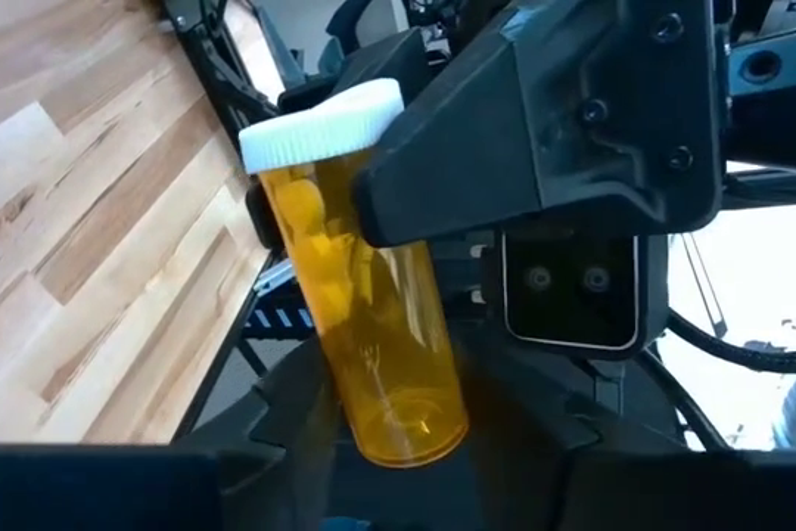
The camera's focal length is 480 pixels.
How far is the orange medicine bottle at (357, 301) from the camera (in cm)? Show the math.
True size ≈ 6.7 cm
Edges: (317, 107), (392, 466)
Apparent size = √((392 - 317)² + (466 - 107)²) = 367 px
Distance = focal length × true size / apparent size = 480 × 6.7 / 367 = 8.8 cm
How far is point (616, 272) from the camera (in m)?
0.131
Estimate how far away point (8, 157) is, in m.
0.358
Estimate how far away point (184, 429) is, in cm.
51.5
